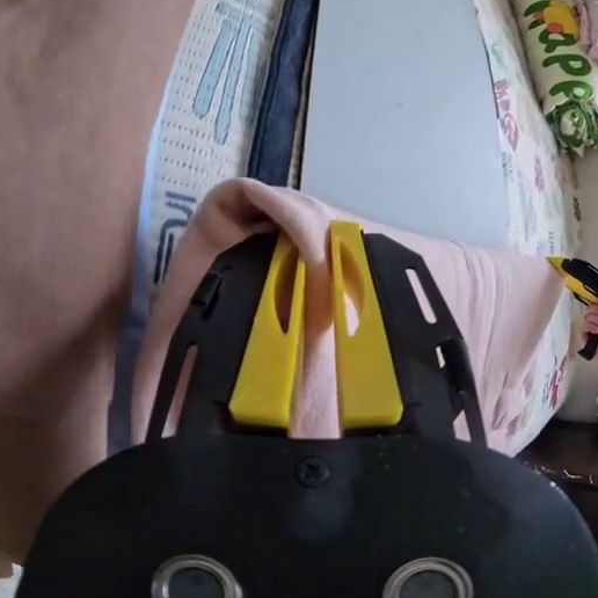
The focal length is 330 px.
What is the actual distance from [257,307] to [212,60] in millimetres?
201

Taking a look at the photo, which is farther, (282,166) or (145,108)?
(282,166)

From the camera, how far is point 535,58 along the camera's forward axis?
67.4 cm

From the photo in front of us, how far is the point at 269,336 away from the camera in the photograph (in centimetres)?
8.2

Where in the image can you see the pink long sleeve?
(503, 310)

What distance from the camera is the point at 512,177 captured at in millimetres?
499

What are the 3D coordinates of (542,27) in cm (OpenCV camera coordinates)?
(81.5, -84.1, 61.3)

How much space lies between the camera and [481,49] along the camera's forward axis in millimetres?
432

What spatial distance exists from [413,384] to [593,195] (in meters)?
1.537

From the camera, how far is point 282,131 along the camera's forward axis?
0.220 meters

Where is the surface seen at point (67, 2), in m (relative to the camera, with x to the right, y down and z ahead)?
(-0.093, -0.102, 0.069)

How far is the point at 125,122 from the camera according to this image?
0.323ft

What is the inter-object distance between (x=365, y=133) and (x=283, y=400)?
26.1cm

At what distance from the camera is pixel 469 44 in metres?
0.404

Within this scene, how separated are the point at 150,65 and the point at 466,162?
399 mm

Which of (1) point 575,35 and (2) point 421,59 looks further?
(1) point 575,35

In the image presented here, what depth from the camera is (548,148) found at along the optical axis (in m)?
0.768

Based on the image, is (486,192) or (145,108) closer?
(145,108)
